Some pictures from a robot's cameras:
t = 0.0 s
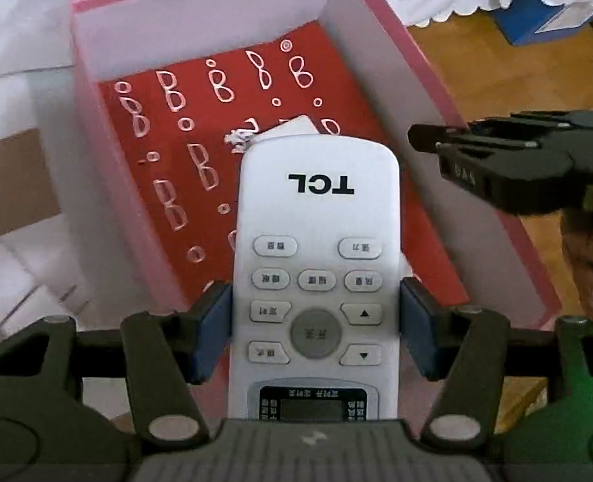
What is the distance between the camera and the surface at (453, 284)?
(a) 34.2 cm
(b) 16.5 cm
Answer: (a) 34.2 cm
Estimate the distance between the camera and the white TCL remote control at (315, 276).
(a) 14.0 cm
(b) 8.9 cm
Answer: (a) 14.0 cm
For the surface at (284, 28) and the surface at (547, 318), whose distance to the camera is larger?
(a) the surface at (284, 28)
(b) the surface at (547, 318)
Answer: (a) the surface at (284, 28)
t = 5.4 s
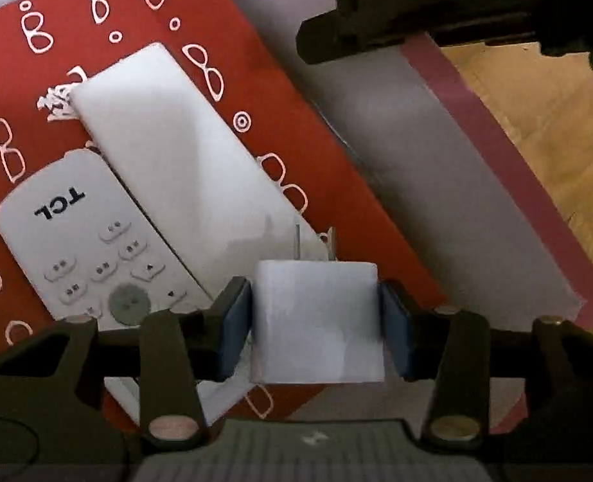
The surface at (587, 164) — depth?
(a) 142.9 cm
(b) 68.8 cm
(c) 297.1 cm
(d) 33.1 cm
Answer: (d) 33.1 cm
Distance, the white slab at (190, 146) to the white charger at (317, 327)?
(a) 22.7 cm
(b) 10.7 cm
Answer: (b) 10.7 cm
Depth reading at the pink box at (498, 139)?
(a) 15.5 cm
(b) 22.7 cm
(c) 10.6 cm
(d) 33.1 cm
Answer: (a) 15.5 cm
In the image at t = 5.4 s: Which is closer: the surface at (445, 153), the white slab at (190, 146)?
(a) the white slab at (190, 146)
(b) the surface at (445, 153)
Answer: (b) the surface at (445, 153)
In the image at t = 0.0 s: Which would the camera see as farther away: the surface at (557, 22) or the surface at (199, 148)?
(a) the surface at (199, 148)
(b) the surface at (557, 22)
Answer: (b) the surface at (557, 22)
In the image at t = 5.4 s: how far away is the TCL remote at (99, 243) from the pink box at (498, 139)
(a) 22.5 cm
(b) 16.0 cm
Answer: (b) 16.0 cm
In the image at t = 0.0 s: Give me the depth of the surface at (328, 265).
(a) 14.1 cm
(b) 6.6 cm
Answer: (a) 14.1 cm
